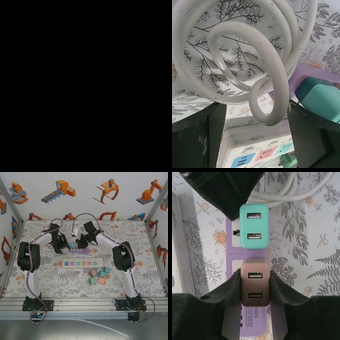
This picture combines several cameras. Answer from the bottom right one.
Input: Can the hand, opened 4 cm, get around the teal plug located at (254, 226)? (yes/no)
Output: yes
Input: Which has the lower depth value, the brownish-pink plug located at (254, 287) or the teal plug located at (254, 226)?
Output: the brownish-pink plug
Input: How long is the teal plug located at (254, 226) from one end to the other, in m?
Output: 0.040 m
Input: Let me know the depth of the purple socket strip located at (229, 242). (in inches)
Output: 6.5 in
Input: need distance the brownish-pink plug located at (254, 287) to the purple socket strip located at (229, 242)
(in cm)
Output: 8.8 cm
